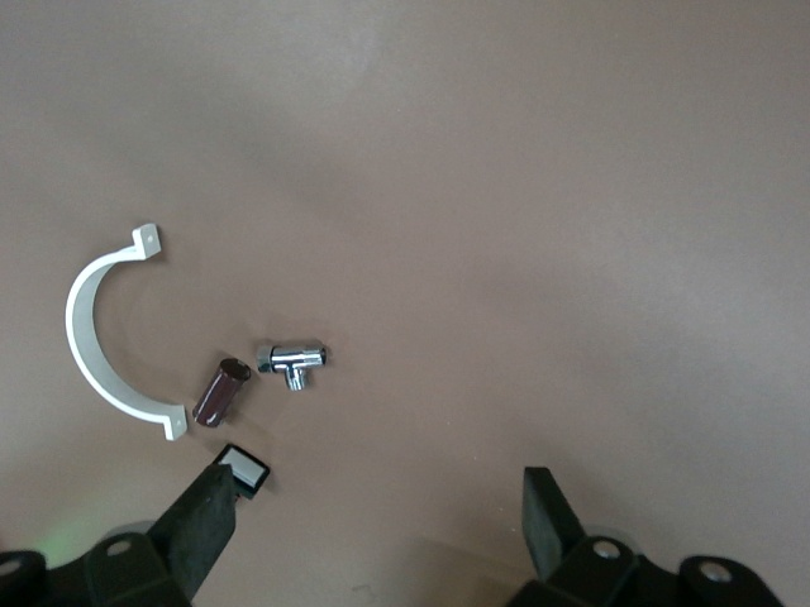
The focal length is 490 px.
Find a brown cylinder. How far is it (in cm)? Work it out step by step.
Position in the image: (219, 390)
Edges: (203, 425), (240, 361)
Size in the image = √((240 - 203)² + (425 - 361)²) = 74 px
Real size ≈ 6.7 cm
Distance from the camera = focal length · real size / size in the image = 490 · 6.7 / 74 = 44.4 cm
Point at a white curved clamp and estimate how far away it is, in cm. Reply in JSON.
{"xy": [95, 342], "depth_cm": 46.4}
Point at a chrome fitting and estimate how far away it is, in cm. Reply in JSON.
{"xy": [290, 359], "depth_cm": 42.6}
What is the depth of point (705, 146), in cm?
35.6
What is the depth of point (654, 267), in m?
0.384
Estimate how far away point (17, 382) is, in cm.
49.1
